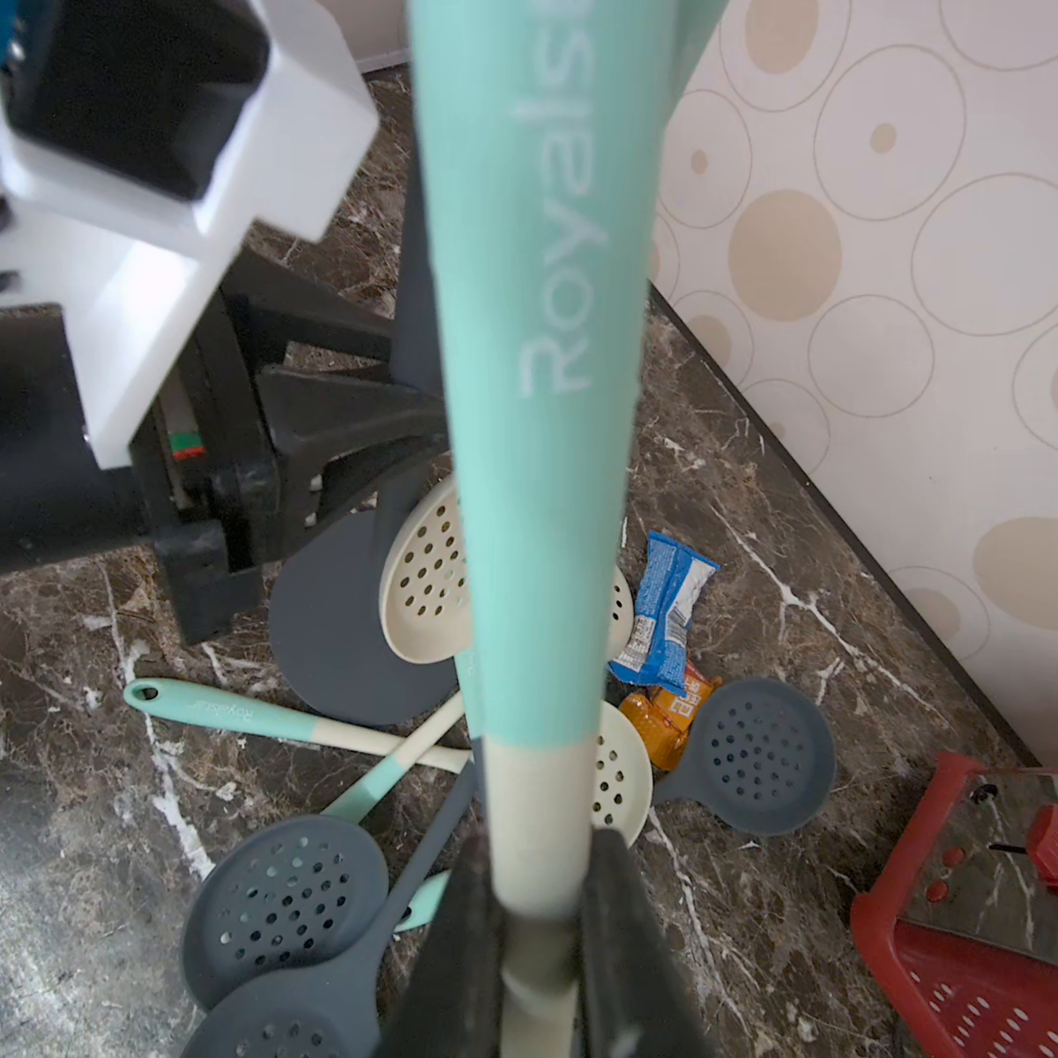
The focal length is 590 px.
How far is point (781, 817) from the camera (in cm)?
42.5
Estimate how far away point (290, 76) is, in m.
0.088
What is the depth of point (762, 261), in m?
0.540
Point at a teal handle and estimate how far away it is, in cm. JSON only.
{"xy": [189, 703], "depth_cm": 34.8}
